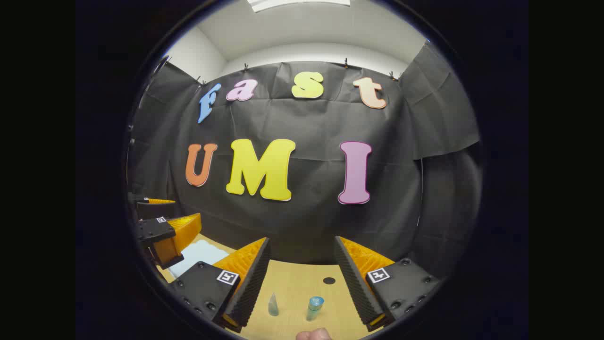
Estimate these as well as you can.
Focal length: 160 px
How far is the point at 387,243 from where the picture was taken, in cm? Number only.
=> 67.7
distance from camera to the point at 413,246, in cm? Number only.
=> 66.8
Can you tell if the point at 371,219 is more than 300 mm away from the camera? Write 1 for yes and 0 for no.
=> 1
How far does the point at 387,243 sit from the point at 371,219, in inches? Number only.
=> 8.1
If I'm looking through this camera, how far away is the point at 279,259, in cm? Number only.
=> 74.6
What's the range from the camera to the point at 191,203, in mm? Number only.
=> 864
